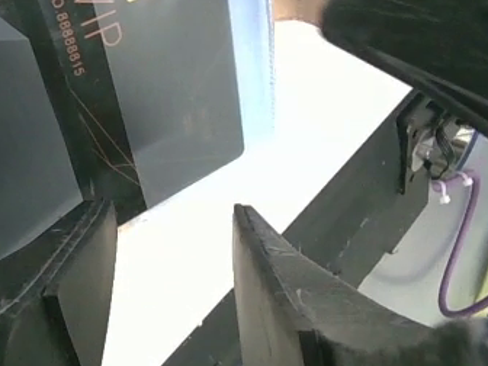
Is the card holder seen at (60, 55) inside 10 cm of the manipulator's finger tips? Yes
